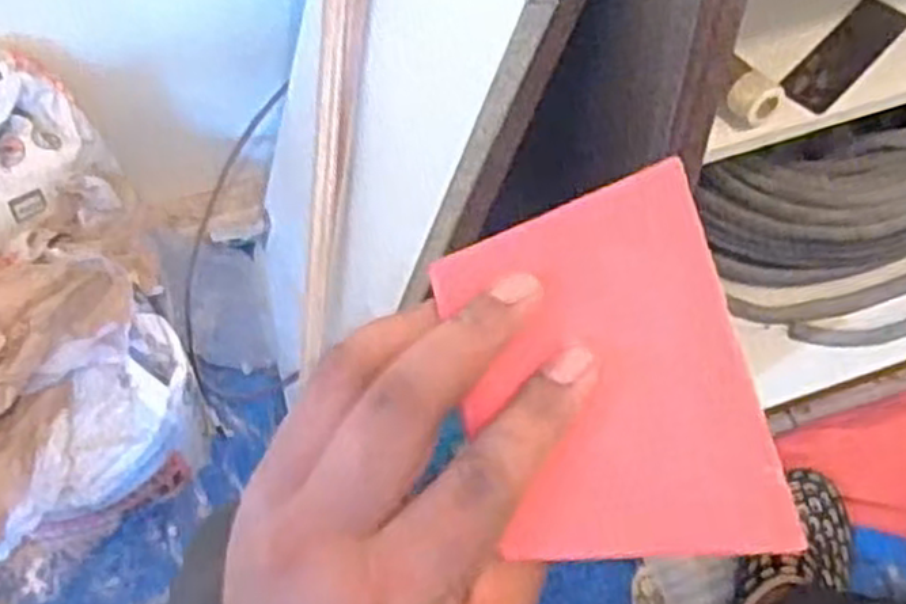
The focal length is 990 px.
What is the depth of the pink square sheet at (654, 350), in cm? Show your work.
Opposite edges: (663, 159), (793, 553)
Physical span ~ 11.7 cm
Span in the image = sqrt((793 - 663)**2 + (553 - 159)**2) = 415 px
Distance = focal length * physical span / span in the image = 990 * 11.7 / 415 = 27.9 cm
